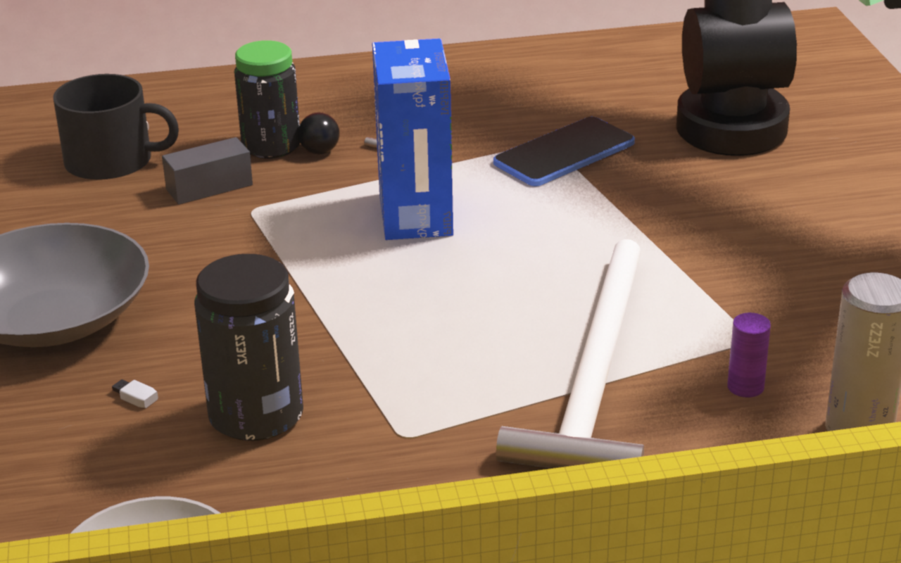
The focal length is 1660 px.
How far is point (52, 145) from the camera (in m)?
1.74
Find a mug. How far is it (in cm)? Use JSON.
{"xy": [107, 131], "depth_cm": 164.9}
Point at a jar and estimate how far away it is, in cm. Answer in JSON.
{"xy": [267, 98], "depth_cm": 166.4}
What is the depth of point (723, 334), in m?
1.42
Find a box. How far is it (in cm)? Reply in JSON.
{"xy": [413, 138], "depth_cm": 150.8}
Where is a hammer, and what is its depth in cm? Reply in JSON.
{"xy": [585, 386], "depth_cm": 132.1}
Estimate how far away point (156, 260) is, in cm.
154.5
